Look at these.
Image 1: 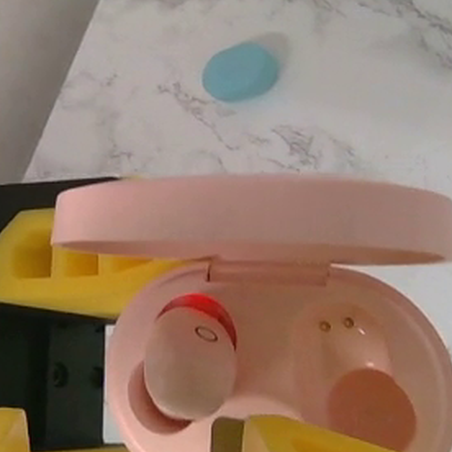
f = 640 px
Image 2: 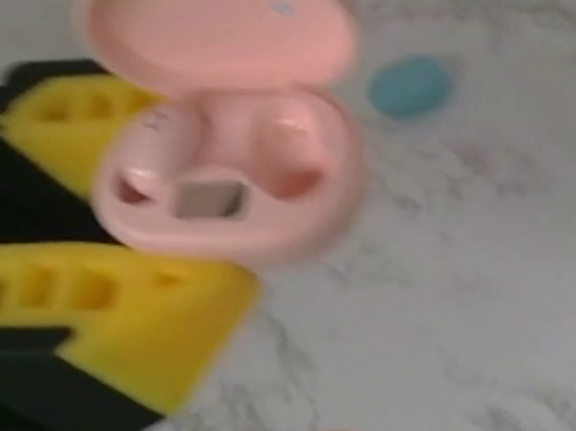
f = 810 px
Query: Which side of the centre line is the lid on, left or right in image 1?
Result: right
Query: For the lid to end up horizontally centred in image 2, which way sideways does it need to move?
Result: right
